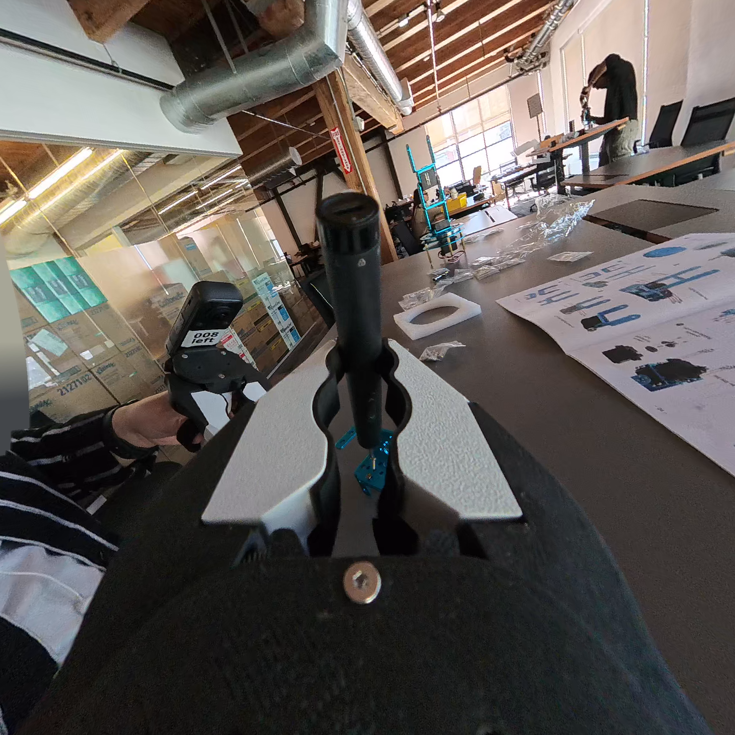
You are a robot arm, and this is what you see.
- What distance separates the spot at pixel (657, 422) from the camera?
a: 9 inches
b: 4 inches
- a
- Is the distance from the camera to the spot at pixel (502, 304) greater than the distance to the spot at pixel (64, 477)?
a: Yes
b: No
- a
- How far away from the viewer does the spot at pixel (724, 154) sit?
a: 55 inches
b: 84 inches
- b
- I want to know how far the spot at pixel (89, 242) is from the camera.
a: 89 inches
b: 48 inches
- a
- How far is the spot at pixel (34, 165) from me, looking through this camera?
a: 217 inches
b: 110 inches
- b
